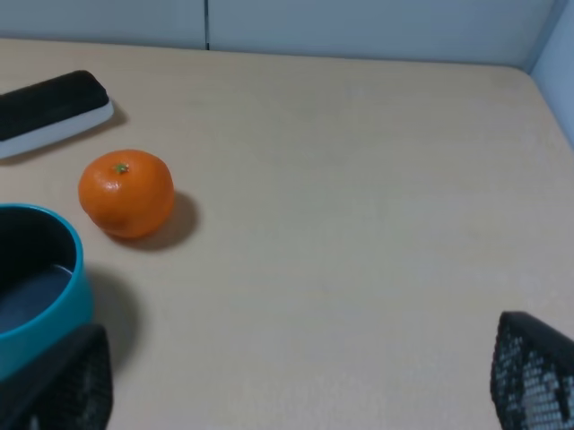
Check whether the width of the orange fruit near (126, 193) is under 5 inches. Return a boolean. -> true
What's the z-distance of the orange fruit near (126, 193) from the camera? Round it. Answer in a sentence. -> I'd say 17 inches.
